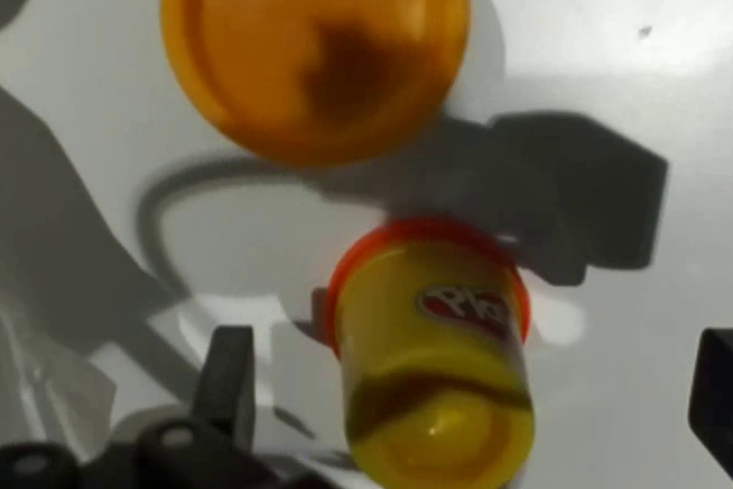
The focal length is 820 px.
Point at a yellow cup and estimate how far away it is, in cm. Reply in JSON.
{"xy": [437, 372], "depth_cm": 16.2}
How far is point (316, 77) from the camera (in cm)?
14.3
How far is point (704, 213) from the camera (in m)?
0.203
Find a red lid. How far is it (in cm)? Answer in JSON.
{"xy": [428, 234], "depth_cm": 20.3}
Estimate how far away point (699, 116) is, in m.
0.194
